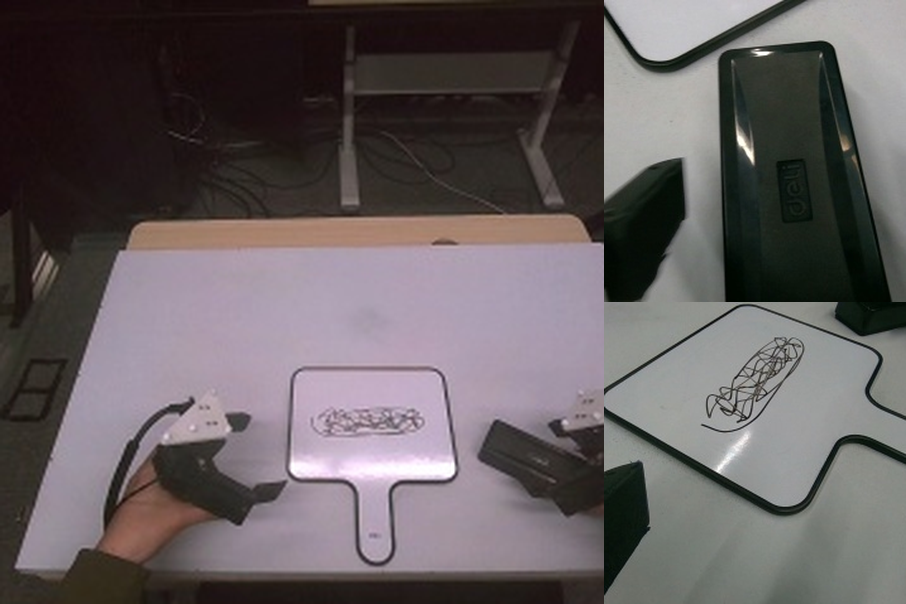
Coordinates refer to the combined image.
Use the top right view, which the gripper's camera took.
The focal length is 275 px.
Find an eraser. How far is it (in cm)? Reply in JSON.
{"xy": [789, 175], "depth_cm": 9.5}
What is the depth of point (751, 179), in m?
0.095
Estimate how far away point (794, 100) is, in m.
0.105
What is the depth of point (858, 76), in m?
0.141
